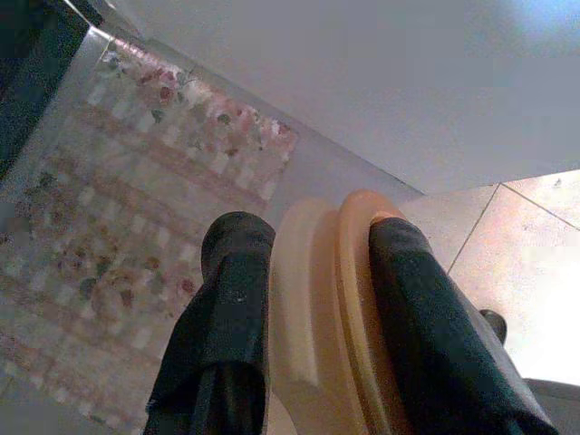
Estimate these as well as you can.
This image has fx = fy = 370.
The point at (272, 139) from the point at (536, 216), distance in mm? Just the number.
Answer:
495
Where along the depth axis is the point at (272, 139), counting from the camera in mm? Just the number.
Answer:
645
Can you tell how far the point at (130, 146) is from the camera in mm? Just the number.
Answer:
643
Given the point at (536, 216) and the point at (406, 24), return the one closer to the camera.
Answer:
point at (406, 24)
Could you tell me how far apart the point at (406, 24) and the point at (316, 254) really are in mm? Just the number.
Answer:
224
